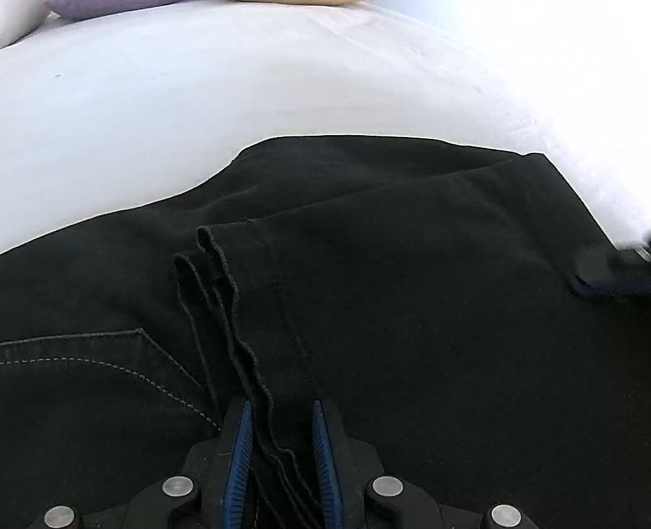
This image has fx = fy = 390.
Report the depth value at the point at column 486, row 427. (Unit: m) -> 0.123
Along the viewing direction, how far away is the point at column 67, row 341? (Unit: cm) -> 12.0
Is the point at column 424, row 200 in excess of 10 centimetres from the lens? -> Yes
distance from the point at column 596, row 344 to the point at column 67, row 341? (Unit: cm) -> 23.7
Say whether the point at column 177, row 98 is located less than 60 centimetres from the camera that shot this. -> Yes
